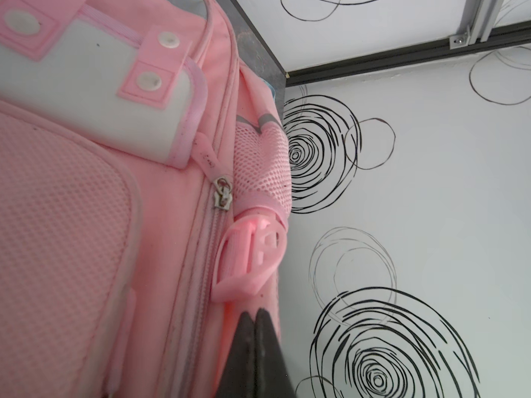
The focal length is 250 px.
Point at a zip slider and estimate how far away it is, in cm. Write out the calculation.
Position in the image: (203, 156)
Edges: (196, 134), (230, 205)
Span in the image = √((230 - 196)² + (205 - 134)²) = 79 px
Physical span ≈ 4.2 cm
Distance from the camera = focal length · physical span / span in the image = 250 · 4.2 / 79 = 13.3 cm
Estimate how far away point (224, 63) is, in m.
0.181
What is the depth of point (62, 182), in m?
0.097
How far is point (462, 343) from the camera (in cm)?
46.2
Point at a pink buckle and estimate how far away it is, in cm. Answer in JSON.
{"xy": [28, 19], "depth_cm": 11.8}
